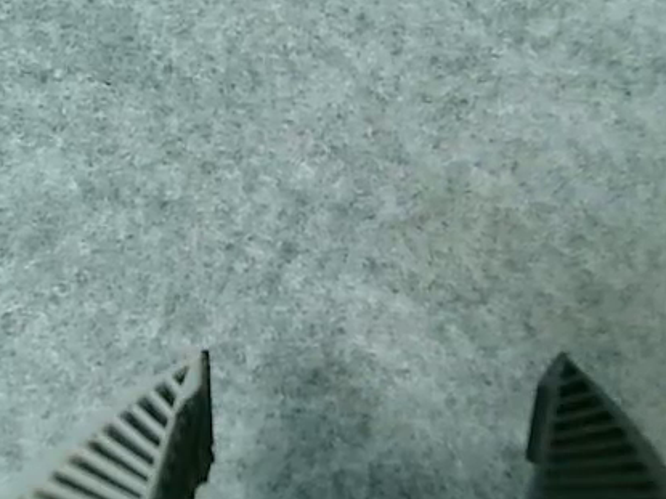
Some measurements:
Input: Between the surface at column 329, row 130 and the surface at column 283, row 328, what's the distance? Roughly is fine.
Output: 4 centimeters
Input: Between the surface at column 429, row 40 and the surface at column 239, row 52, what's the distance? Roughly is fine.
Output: 4 centimeters
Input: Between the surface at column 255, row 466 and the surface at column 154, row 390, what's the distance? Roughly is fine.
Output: 3 centimeters
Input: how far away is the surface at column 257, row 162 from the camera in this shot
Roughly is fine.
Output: 15 centimeters
